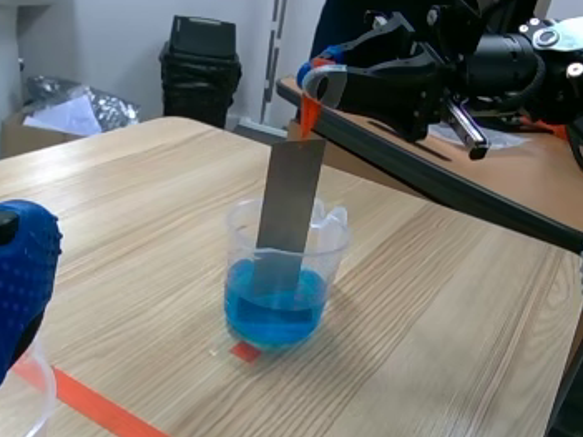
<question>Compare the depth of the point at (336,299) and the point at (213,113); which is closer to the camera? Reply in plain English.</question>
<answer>The point at (336,299) is closest.</answer>
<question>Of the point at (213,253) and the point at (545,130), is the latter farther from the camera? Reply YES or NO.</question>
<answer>YES.</answer>
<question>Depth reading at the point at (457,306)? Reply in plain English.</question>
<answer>Approximately 60 centimetres.</answer>
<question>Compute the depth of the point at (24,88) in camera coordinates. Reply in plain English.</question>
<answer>253 centimetres, roughly.</answer>
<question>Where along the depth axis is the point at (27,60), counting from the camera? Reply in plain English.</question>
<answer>It's 273 centimetres away.</answer>
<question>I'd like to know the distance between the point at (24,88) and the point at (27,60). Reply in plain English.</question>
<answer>About 27 centimetres, straight-line.</answer>
